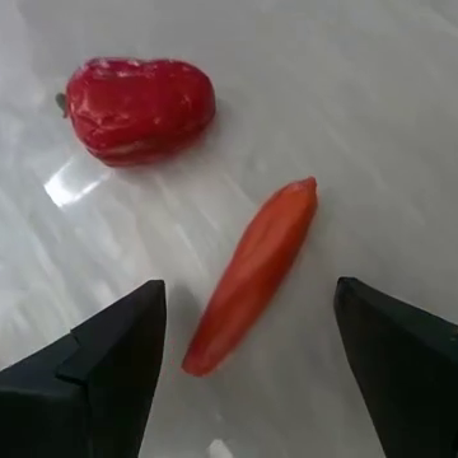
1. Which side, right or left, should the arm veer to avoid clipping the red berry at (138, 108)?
right
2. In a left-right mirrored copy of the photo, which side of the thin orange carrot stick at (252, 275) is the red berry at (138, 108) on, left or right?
right
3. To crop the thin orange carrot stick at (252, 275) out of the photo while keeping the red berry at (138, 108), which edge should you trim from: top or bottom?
bottom
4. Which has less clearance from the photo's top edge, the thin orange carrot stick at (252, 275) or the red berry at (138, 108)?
the red berry
